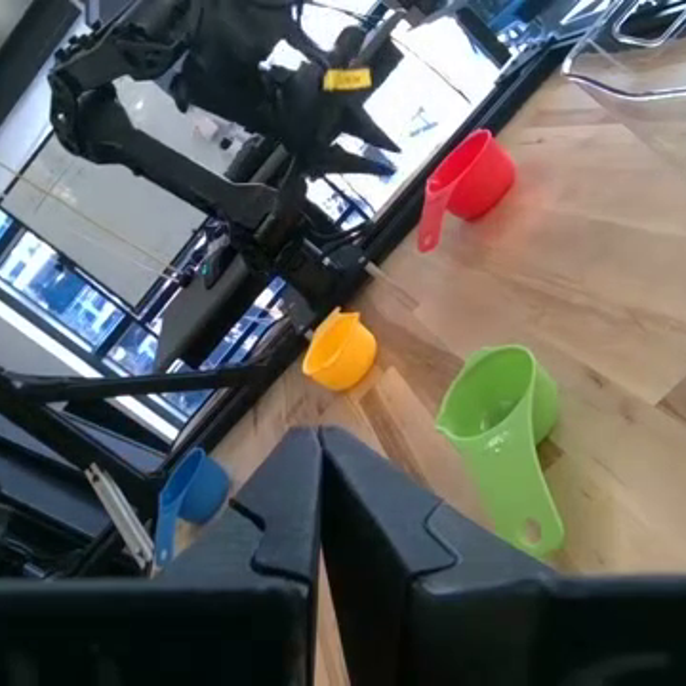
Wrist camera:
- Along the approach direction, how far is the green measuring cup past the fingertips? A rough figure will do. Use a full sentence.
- Only counting the approach direction, the green measuring cup is forward of the fingertip plane by 17 cm.
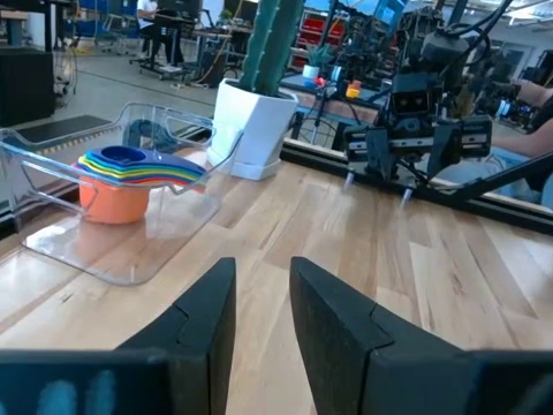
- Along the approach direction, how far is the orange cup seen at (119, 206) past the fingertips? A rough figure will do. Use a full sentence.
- Only counting the approach direction, the orange cup seen at (119, 206) is forward of the fingertip plane by 29 cm.
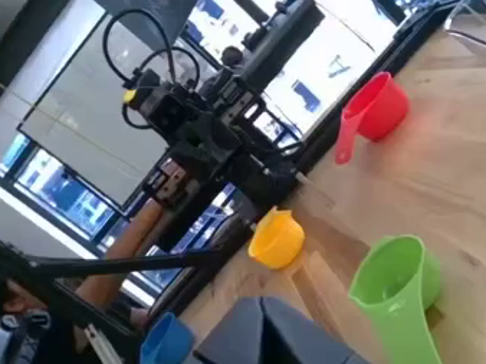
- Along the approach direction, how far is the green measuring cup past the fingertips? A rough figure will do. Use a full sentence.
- Only counting the approach direction, the green measuring cup is forward of the fingertip plane by 25 cm.
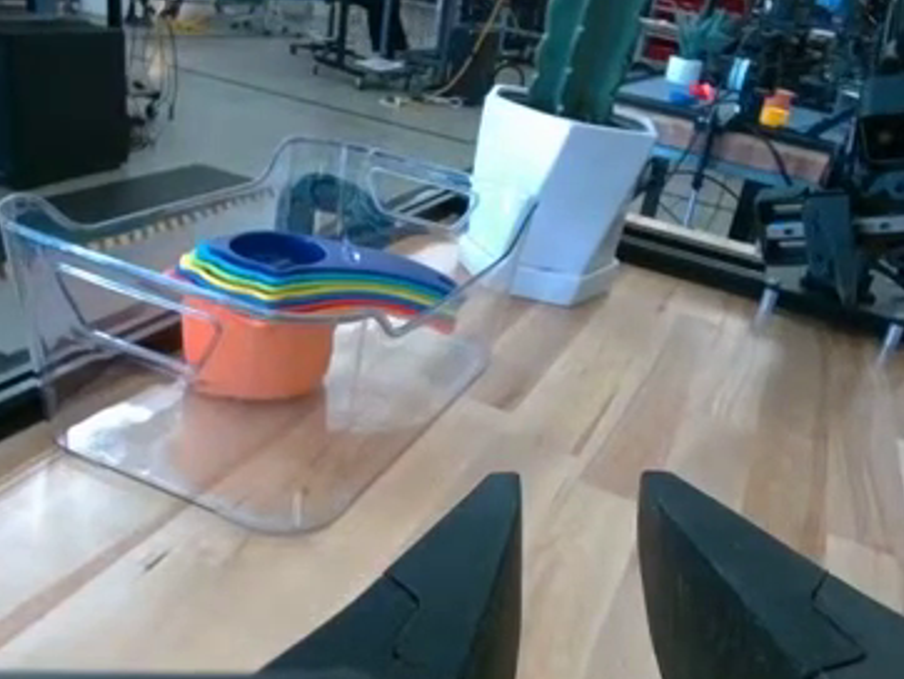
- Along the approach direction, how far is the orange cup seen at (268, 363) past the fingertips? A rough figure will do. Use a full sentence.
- Only counting the approach direction, the orange cup seen at (268, 363) is forward of the fingertip plane by 29 cm.
